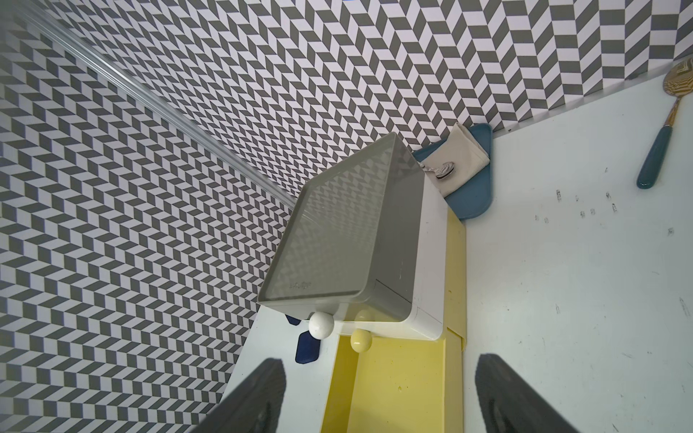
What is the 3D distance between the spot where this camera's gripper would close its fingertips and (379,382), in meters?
0.33

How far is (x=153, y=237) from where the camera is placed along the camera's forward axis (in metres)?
0.63

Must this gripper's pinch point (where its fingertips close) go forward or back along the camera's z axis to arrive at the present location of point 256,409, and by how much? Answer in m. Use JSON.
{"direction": "back", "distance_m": 0.021}

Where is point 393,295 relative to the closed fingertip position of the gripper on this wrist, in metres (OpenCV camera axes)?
(0.027, 0.009, 0.129)

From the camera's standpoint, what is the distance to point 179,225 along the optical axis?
0.67 m

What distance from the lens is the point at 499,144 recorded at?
45.1cm

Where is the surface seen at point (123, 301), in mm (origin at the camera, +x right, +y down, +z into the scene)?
(-568, 165, 570)

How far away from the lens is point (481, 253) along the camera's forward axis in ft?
1.23

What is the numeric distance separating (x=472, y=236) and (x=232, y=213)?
71.4 centimetres

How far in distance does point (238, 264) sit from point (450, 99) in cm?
73.2

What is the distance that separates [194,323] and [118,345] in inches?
5.90

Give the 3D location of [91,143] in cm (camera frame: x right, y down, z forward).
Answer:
(-63.3, -18.1, 56.4)

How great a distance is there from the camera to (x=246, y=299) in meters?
0.78

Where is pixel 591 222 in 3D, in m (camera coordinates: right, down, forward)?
(0.285, -0.006, 0.304)

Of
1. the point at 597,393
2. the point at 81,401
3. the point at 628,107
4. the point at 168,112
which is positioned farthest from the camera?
the point at 168,112

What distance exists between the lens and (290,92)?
1.795 ft

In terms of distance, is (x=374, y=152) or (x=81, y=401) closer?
(x=374, y=152)

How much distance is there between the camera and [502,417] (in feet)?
0.23

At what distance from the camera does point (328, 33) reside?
0.43 metres

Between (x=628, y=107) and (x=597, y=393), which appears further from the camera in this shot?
(x=628, y=107)

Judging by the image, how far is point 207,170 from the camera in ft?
2.43

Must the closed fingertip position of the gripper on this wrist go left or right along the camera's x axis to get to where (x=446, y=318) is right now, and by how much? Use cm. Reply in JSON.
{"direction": "right", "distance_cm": 9.9}

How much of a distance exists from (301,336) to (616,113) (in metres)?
0.65

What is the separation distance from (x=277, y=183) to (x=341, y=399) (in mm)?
670

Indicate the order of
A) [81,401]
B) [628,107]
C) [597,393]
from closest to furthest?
[597,393], [628,107], [81,401]

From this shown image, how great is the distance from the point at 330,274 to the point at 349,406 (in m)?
0.27

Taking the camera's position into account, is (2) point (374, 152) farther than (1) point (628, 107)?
No
